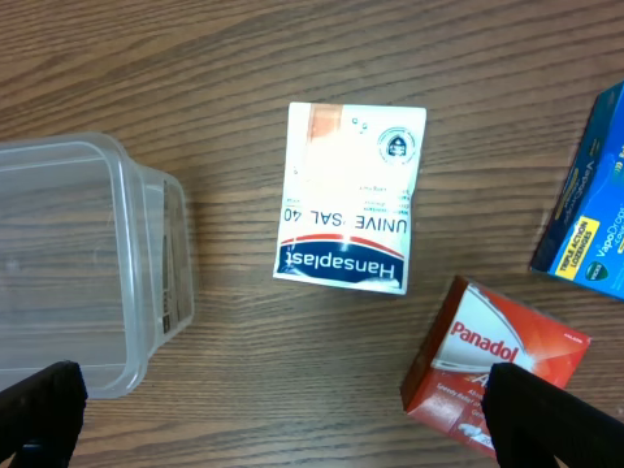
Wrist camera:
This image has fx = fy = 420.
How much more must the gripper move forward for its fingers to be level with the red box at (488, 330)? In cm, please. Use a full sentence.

The approach depth from the fingertips to the red box at (488, 330) is about 12.3 cm.

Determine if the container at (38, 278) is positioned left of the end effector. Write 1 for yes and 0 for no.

1

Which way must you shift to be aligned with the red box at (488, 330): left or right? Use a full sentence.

In this image, the red box at (488, 330) sits on the gripper's right.

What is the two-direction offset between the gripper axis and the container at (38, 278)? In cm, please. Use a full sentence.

The sideways and vertical offset from the gripper's axis to the container at (38, 278) is 18.9 cm left and 9.8 cm down.

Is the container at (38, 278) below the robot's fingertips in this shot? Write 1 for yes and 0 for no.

0.

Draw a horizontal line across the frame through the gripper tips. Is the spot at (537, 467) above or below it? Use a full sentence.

The spot at (537, 467) appears below the gripper tips in the frame.

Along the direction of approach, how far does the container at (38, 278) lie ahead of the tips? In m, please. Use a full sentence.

The axial distance from the jaws to the container at (38, 278) is 0.210 m.

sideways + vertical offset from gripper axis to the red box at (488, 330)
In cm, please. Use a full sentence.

The alignment correction needed for the red box at (488, 330) in the end effector's frame is 11.9 cm right and 7.9 cm down.

